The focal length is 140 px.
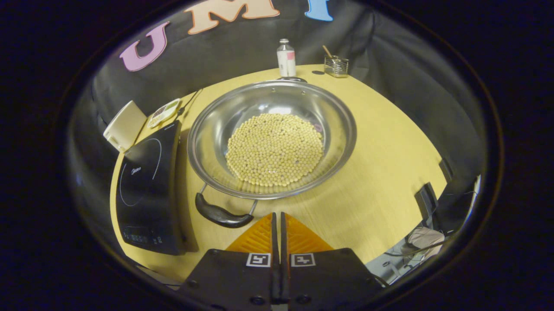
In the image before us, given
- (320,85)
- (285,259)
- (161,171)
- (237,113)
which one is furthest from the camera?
(320,85)

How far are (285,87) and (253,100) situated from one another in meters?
0.079

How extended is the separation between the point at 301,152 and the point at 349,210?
0.136 m

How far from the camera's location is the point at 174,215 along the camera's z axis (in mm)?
164

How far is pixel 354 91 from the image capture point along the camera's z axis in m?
0.365

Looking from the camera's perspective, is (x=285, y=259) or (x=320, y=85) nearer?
(x=285, y=259)

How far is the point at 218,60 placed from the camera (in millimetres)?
402

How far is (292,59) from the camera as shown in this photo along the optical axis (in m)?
0.362

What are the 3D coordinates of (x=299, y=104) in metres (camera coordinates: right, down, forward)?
(0.047, -0.130, 0.272)

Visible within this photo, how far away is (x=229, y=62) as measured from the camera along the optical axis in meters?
0.432

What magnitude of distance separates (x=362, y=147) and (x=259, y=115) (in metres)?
0.232

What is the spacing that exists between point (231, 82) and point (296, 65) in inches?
13.04

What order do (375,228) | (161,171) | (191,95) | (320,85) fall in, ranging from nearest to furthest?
(375,228), (161,171), (320,85), (191,95)

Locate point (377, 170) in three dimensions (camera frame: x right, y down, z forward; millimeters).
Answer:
(186, 25, 210)

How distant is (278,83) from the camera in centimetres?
26.2

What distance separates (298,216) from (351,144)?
0.137 m

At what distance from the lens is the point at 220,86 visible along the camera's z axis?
1.574ft

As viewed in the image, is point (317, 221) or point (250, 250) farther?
point (317, 221)

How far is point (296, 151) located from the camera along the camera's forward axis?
24.1 centimetres

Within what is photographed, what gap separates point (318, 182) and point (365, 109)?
1.054ft

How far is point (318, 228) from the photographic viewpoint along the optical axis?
17.2 centimetres

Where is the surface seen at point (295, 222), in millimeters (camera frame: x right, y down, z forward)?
(18, 71, 122)

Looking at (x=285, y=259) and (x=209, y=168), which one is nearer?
(x=285, y=259)
